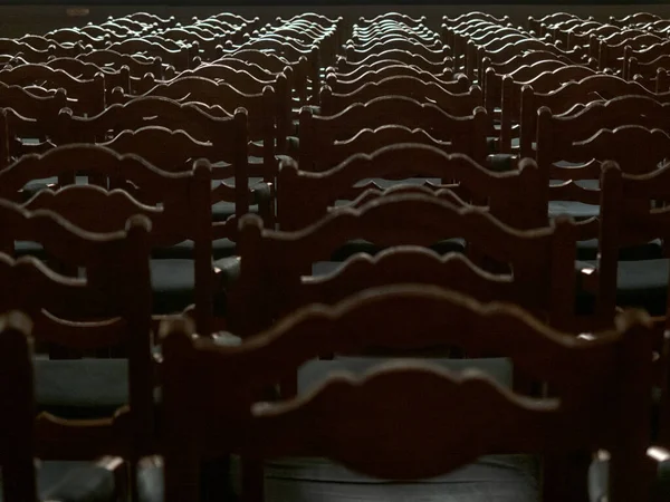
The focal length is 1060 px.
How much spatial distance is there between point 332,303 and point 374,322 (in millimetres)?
359

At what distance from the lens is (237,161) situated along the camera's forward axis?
325 cm

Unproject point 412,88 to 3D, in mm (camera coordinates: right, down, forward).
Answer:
(285, -597, 3883)

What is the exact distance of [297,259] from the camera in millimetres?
1686

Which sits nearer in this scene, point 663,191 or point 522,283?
point 522,283

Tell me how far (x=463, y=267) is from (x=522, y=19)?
38.3 ft

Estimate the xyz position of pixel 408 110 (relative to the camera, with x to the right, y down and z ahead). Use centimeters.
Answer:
(23, -45, 337)

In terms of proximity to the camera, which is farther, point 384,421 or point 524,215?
point 524,215

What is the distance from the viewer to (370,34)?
8734 millimetres

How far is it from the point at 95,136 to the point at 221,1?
32.7 ft

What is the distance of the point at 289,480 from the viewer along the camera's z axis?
2.02m

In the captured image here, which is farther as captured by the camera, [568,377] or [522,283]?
[522,283]

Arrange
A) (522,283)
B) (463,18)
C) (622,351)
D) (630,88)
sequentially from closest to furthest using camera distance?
(622,351), (522,283), (630,88), (463,18)

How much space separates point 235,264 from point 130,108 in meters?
0.84

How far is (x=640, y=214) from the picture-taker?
241cm

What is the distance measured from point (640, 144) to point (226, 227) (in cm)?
127

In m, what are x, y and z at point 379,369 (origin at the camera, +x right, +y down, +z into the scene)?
(0.05, 0.14, 1.24)

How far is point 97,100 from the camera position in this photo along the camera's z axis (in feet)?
14.4

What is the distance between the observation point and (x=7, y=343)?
1.29 meters

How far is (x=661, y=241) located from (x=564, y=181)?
0.74 m

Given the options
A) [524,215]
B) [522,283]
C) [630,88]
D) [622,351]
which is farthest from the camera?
[630,88]

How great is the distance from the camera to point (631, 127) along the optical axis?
3.14 meters

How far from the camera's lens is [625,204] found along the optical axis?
2.43m
